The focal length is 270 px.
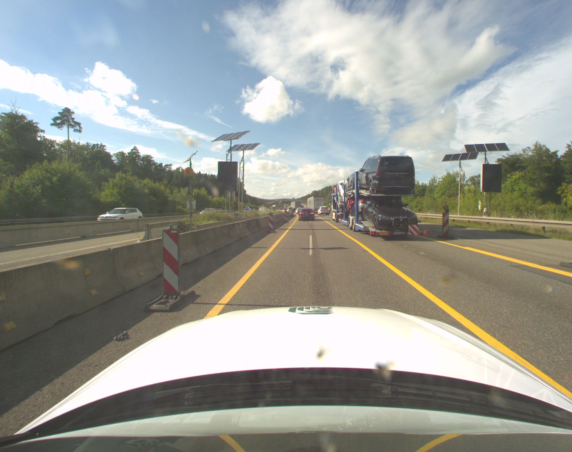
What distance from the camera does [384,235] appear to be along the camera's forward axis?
11230mm

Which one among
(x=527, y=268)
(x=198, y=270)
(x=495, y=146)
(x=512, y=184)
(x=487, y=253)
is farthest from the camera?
(x=512, y=184)

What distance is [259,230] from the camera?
1803cm

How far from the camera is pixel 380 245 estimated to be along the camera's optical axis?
35.0 ft

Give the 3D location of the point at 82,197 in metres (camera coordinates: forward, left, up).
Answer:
(32.03, 22.79, 3.32)

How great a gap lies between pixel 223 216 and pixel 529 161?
94.6 meters

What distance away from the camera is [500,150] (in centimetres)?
1794

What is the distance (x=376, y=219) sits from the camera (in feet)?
38.6

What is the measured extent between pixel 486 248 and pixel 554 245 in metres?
2.61

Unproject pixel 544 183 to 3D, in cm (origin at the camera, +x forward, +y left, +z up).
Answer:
(6793, -7213, 1153)

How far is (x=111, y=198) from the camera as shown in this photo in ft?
134

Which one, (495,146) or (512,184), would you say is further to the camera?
(512,184)

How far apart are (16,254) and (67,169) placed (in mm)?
28586

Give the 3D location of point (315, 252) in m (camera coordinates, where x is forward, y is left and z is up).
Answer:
(8.86, -1.03, -0.86)

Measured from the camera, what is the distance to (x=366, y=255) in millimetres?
8211

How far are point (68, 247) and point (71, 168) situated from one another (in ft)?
90.6

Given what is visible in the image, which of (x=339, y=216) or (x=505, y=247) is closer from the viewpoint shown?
(x=505, y=247)

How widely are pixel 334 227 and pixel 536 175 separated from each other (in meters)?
86.8

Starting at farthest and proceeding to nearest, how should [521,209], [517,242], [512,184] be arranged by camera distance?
[512,184]
[521,209]
[517,242]

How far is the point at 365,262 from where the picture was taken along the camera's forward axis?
716cm

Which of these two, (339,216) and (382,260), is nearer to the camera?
(382,260)

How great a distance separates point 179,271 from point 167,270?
194mm

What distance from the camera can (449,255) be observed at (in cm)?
777
